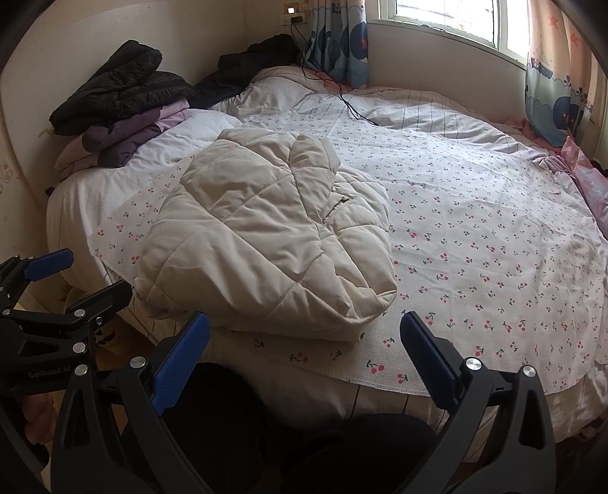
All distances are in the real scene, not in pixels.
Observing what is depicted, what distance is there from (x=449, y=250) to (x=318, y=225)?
0.719 ft

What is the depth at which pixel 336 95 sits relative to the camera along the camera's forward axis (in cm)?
80.8

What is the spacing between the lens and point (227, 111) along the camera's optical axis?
2.486ft

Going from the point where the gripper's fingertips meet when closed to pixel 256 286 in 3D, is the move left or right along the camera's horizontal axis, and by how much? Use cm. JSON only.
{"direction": "left", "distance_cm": 3.6}

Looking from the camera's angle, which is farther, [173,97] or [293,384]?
[173,97]

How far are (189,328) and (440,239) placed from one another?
356 millimetres

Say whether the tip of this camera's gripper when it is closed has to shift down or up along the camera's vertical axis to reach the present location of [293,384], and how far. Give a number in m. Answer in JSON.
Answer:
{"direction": "down", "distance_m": 0.104}

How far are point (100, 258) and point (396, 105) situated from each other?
1.052 metres

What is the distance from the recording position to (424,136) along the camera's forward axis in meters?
0.644

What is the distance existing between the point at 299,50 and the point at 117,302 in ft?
4.054

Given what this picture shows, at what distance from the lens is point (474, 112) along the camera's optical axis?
0.747m

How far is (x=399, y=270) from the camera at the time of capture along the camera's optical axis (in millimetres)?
297

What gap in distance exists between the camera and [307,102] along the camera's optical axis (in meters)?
0.789

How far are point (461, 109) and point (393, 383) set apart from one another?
3.798 feet

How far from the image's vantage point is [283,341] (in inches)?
9.13

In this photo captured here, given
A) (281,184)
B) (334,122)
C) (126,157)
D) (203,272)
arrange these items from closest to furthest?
1. (203,272)
2. (281,184)
3. (126,157)
4. (334,122)

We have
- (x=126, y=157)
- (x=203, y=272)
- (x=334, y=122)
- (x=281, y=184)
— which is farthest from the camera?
(x=334, y=122)

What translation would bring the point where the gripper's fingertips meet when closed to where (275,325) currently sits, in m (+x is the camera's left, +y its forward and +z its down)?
(0.022, 0.051, 0.026)

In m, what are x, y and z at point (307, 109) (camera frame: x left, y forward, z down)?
(-0.022, 0.770, -0.516)

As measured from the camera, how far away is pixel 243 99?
76.6cm

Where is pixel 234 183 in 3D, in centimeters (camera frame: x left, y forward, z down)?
(7.4, 24.5, -7.0)

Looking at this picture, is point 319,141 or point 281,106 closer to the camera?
point 319,141

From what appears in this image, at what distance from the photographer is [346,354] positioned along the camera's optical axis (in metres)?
0.220

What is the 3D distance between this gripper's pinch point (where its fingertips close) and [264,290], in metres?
0.055

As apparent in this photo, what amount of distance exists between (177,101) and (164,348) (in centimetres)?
69.3

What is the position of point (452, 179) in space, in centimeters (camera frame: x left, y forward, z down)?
(-36.1, 46.3, -16.4)
